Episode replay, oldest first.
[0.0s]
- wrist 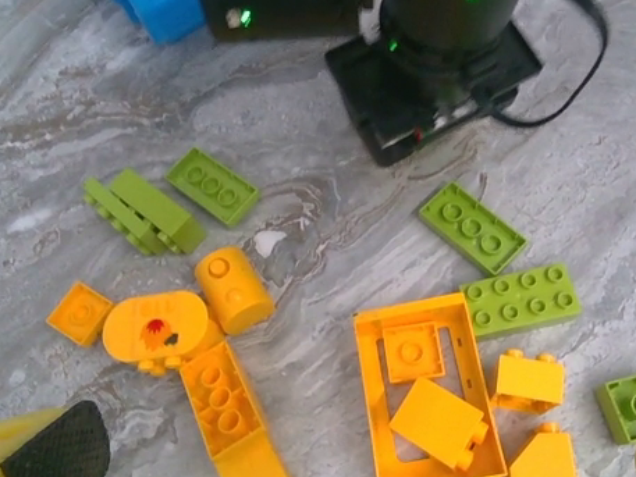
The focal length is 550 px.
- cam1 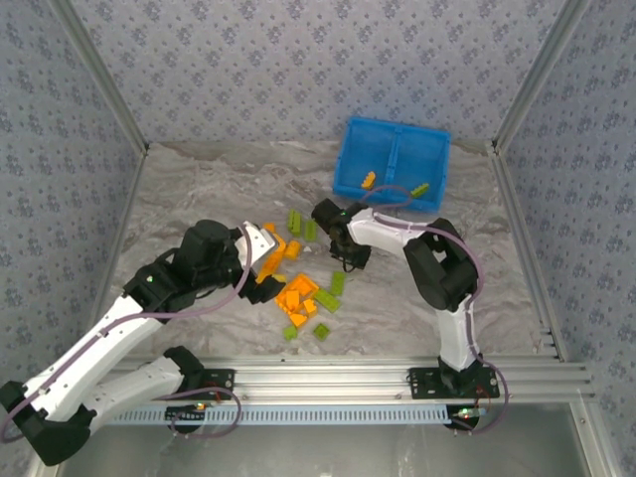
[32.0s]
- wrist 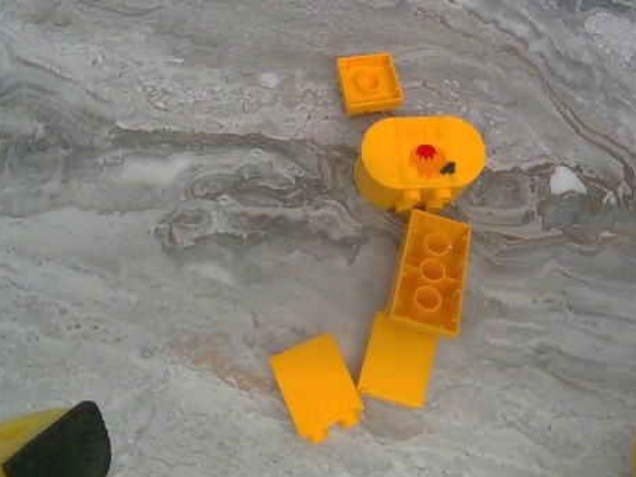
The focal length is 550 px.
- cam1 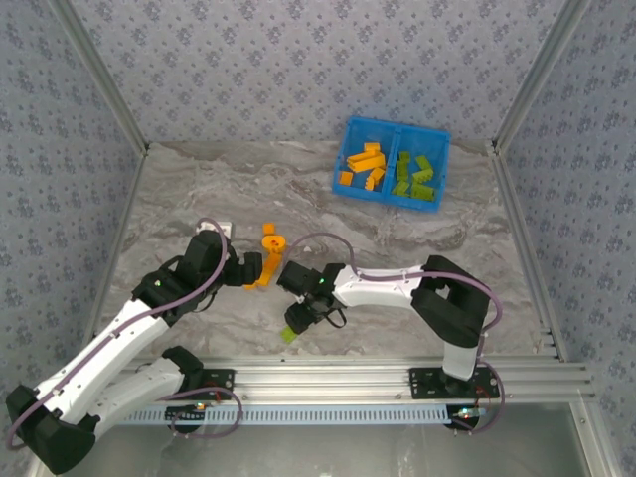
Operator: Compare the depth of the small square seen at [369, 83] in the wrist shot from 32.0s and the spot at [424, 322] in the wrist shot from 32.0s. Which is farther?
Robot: small square seen at [369, 83] in the wrist shot from 32.0s
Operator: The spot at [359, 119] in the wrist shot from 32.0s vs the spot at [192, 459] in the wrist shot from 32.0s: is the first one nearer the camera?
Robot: No.
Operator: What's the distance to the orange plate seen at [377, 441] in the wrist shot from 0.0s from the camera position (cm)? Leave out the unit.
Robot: 28.8
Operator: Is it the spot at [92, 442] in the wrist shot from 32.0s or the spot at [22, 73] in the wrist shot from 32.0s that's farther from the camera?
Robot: spot at [22, 73] in the wrist shot from 32.0s
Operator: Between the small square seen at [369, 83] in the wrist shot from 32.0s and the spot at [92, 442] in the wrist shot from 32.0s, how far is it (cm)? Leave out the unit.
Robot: 25.4
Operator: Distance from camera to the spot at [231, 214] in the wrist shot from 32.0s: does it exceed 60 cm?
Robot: No.
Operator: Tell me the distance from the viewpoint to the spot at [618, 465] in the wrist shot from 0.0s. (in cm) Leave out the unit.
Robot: 28.1
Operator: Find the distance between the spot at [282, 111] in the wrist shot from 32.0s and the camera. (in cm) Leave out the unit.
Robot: 30.8
